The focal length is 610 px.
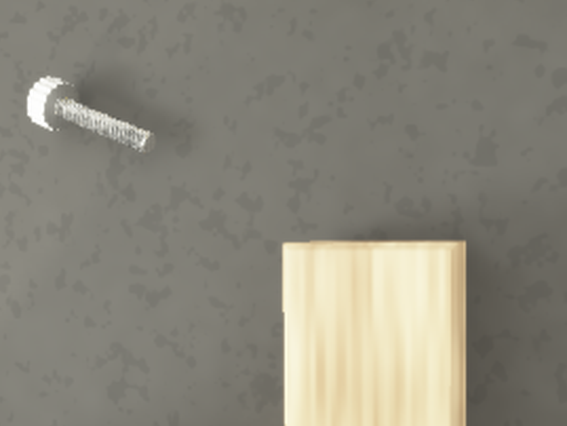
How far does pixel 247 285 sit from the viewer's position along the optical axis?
0.567ft

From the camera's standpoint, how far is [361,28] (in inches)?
6.47

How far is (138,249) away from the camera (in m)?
0.185

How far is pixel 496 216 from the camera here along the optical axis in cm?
15.1

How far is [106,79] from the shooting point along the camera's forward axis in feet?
0.622

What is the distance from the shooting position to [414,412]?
0.119 meters

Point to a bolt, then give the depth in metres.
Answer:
[64,108], 0.183 metres

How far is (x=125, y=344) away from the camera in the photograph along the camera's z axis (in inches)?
7.29
